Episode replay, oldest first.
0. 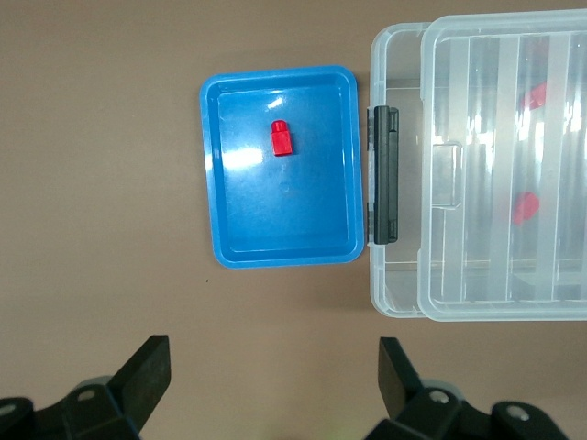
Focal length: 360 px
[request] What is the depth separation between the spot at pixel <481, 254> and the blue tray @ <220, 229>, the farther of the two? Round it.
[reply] 17 centimetres
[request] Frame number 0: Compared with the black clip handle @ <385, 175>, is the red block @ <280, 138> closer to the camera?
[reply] no
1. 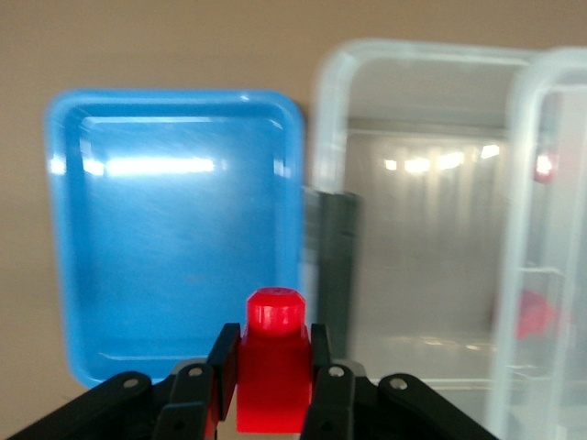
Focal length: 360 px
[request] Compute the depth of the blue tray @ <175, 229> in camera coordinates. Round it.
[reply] 41 centimetres
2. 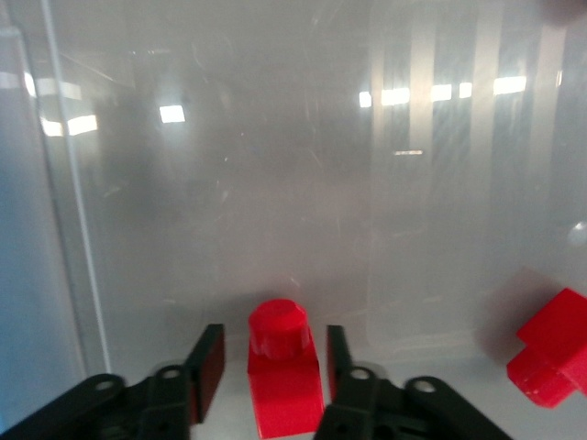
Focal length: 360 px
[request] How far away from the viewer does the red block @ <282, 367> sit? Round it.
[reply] 15 centimetres
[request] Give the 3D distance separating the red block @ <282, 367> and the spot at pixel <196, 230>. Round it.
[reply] 7 centimetres
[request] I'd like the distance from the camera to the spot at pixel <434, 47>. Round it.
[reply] 15 centimetres
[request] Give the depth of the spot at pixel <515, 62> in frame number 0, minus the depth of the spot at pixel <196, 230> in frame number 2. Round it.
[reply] 24 centimetres
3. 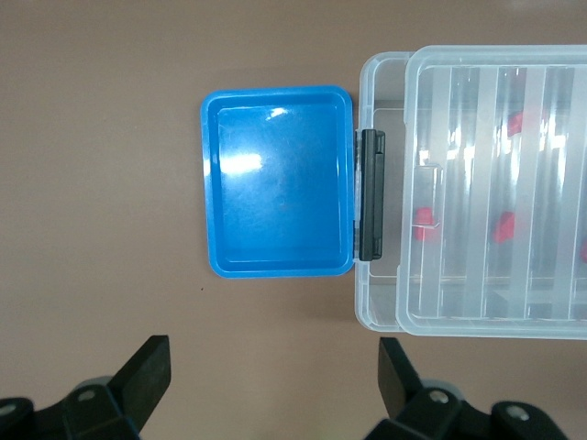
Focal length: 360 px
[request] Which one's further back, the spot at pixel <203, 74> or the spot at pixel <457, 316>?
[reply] the spot at pixel <203, 74>
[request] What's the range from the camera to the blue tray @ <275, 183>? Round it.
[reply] 65 centimetres
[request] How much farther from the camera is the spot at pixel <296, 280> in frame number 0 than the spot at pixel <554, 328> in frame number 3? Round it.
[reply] 18 centimetres
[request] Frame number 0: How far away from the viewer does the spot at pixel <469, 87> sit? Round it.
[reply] 41 centimetres
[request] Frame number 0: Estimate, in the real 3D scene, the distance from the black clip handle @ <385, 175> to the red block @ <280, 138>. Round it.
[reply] 22 centimetres
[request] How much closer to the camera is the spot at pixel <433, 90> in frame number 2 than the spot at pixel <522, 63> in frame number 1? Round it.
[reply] 7 centimetres
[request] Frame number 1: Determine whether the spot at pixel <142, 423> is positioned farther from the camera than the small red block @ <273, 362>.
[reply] no
